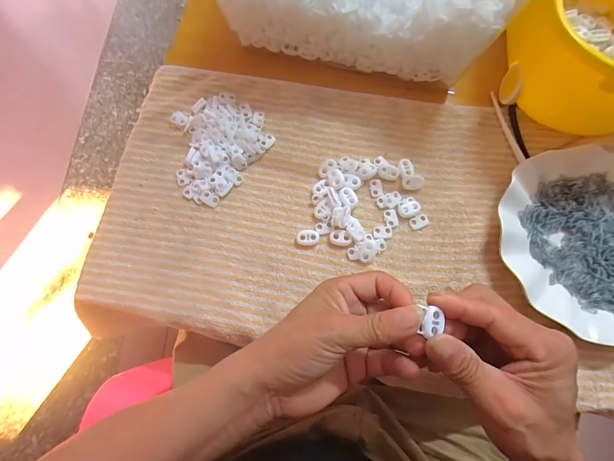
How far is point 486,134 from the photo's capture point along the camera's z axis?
1.180 feet

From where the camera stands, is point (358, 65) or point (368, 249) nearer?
point (368, 249)

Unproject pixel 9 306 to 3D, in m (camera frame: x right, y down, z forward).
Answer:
(-0.764, 0.196, 0.850)

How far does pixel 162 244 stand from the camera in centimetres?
32.9

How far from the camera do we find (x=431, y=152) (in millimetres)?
352

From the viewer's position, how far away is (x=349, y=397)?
0.387 m

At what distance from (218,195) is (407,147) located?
0.206 meters

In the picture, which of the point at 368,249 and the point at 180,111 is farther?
the point at 180,111

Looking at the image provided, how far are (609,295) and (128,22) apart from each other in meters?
1.370

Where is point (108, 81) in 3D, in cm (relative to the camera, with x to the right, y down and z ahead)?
(-60.5, -45.4, 100.9)

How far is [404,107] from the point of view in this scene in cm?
37.0

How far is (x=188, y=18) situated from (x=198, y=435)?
448mm

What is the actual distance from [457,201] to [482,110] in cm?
11.2

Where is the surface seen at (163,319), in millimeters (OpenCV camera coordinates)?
(-133, 83, 308)

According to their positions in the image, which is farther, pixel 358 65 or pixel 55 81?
pixel 55 81

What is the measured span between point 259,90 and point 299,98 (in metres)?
0.047

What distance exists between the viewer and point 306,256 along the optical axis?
324mm

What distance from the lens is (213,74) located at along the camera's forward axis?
0.385 meters

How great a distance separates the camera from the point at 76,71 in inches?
50.93

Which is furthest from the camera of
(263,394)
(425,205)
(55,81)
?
(55,81)

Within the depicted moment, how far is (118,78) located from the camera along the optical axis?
1.024 meters

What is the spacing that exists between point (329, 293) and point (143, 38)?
1.195 metres

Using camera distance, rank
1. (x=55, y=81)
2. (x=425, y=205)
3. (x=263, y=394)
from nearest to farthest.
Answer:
1. (x=263, y=394)
2. (x=425, y=205)
3. (x=55, y=81)
